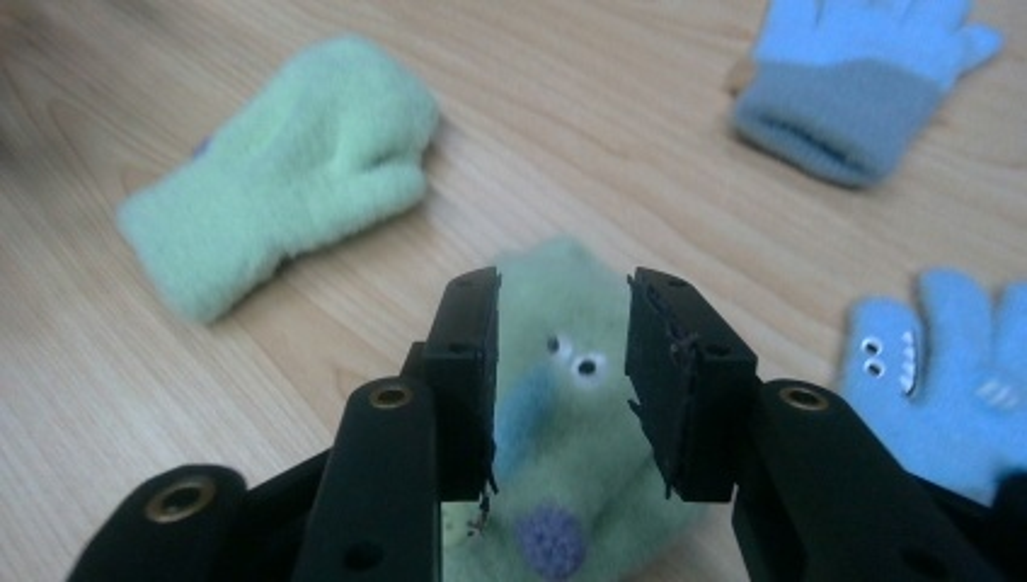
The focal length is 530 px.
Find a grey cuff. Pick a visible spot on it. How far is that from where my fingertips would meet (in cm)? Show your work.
Where the fingertips would meet: pixel (554, 321), depth ≈ 11.2 cm
Grey cuff: pixel (836, 117), depth ≈ 18.4 cm
Ahead = object depth - fingertip depth = 18.4 - 11.2 = 7.2 cm
Right of the fingertips ≈ 10.5 cm
Down from the fingertips ≈ -6.7 cm
Distance = √(ahead² + right² + down²) = √(7.2² + 10.5² + (-6.7)²) = 14.4 cm
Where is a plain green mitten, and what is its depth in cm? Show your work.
Location: (303, 170)
Edges: (142, 261), (423, 88)
Span in the image = √((423 - 142)² + (261 - 88)²) = 330 px
Actual span ≈ 10.8 cm
Distance = focal length · actual span / span in the image = 530 · 10.8 / 330 = 17.3 cm
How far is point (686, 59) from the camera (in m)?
0.228
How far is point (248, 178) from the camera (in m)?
0.175
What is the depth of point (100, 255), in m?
0.184
